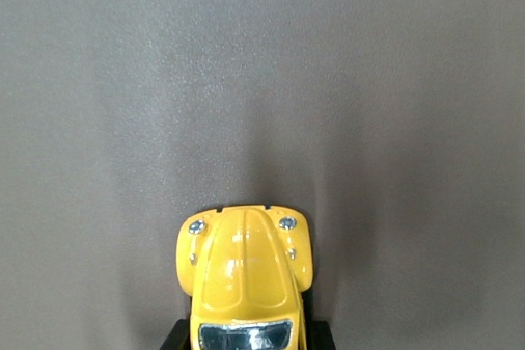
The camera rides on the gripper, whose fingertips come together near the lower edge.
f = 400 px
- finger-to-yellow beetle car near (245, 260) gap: 56 mm
